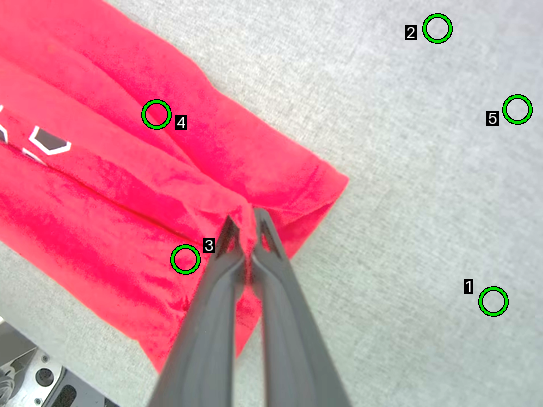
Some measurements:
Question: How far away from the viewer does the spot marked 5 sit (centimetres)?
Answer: about 15.9 centimeters

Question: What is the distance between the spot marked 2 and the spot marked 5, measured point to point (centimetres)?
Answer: about 6.3 centimeters

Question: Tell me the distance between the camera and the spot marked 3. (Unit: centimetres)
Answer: about 14.6 centimeters

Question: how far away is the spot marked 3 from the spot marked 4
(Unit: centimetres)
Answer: about 8.4 centimeters

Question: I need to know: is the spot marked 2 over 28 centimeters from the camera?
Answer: no

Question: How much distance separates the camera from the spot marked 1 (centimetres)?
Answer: about 15.6 centimeters

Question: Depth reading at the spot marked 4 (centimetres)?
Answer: about 15.1 centimeters

